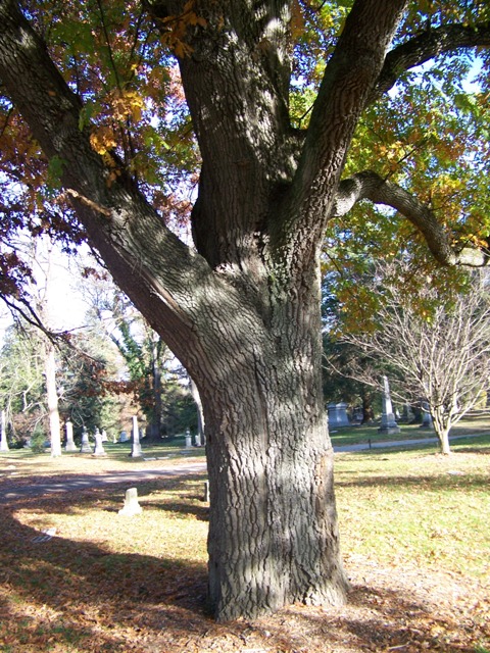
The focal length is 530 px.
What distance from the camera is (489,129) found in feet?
26.8

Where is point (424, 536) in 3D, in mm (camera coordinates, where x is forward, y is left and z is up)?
(6422, -2152, -2520)

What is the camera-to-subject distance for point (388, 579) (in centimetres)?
495

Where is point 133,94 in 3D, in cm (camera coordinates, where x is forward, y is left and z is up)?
(439, 92, 191)

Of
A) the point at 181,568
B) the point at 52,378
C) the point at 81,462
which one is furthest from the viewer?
the point at 52,378

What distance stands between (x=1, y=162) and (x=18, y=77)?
4589mm

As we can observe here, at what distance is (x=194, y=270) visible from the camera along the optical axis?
13.5 feet

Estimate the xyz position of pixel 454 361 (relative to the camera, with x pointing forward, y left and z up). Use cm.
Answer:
(1445, -567, -95)

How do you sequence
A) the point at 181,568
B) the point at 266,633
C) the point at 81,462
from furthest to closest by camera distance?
the point at 81,462, the point at 181,568, the point at 266,633

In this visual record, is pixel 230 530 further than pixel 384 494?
No

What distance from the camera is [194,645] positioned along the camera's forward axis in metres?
3.77

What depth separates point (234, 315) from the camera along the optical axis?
4.18 meters

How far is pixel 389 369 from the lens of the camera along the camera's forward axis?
31047 millimetres

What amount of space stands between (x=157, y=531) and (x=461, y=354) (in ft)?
32.1

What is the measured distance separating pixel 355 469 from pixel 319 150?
34.4 ft

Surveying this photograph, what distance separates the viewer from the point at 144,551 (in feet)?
21.9

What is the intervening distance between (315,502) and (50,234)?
24.1 feet

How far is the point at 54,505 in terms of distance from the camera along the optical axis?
1079 centimetres

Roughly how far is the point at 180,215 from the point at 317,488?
37.2 ft

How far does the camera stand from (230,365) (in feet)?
13.6

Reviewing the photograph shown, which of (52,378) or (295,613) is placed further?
(52,378)

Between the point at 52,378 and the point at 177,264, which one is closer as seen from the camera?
the point at 177,264

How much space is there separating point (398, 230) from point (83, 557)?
22.5 feet
